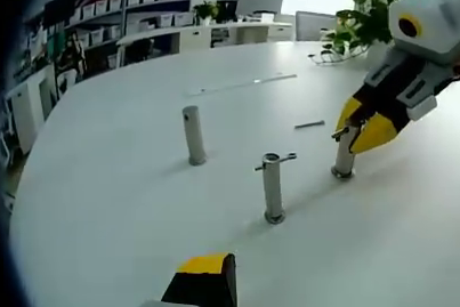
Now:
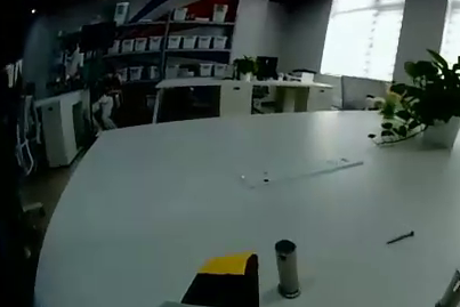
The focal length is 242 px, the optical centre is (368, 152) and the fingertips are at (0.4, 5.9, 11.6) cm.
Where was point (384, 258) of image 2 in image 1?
[288, 138]
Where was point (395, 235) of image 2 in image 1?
[304, 122]
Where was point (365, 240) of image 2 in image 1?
[275, 126]
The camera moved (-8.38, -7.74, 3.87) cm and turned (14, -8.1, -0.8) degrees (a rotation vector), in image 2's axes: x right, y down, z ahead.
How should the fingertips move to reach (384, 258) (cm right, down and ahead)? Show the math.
In image 1: (288, 138)
Lens distortion: too large to triangulate
Estimated depth ~ 28.9 cm
Right of the camera ~ 2.0 cm
Down from the camera ~ 13.6 cm
Offset = (right, down, depth) - fingertips = (2.0, 13.6, 28.9) - (0.4, 5.9, 11.6) = (1.6, 7.7, 17.3) cm
Between the fingers? no
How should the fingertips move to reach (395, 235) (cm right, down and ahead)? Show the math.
In image 1: (304, 122)
Lens distortion: small
With the camera's turn undone = (304, 122) rotated by (-14, 8.1, 0.8) degrees = (340, 181)
Shift in x = 340 - 395 = -55 px
Pixels from centre = 340 - 368 = -28 px
Depth = (focal length * move right - pixels from centre * move ahead) / shift = (242 * (-8.38) - (-28) * 3.87) / (-55) = (-2027.96 - (-108.36)) / (-55) = -1919.6 / (-55) = 34.9 cm
Right of the camera ~ 4.1 cm
Down from the camera ~ 12.6 cm
Offset = (right, down, depth) - fingertips = (4.1, 12.6, 34.9) - (0.4, 5.9, 11.6) = (3.7, 6.7, 23.3) cm
Between the fingers? no
